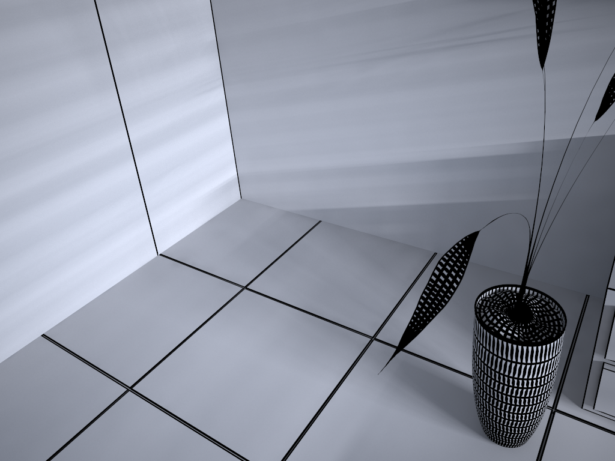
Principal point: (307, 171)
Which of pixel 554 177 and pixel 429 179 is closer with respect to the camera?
pixel 554 177

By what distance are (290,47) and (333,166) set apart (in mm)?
575

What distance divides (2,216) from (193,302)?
77 cm

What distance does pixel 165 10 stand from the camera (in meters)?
2.26

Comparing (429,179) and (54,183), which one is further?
(429,179)

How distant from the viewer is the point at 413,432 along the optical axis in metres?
1.55

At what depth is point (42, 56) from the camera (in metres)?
1.86

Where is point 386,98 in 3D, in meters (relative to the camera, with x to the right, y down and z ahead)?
(0.32, -0.30, 2.15)

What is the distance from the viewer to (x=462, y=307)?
200cm

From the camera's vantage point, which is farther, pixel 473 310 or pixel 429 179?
pixel 429 179

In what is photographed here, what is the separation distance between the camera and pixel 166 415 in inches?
65.9

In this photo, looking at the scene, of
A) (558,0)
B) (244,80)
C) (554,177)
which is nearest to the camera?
(558,0)

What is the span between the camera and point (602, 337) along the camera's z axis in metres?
1.44

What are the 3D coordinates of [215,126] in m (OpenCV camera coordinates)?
(-0.46, -0.23, 2.65)

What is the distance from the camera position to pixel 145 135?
7.54 ft

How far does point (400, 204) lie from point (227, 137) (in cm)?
97

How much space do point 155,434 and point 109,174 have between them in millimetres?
1033

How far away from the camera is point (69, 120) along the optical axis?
199 centimetres

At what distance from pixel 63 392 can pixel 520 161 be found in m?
1.80

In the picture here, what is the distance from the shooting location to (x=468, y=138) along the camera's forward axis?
202 centimetres

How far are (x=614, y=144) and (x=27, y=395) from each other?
7.00ft

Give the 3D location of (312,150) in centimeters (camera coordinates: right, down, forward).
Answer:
(2, -10, 249)

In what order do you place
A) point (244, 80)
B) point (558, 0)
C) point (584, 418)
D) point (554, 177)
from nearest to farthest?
point (584, 418)
point (558, 0)
point (554, 177)
point (244, 80)
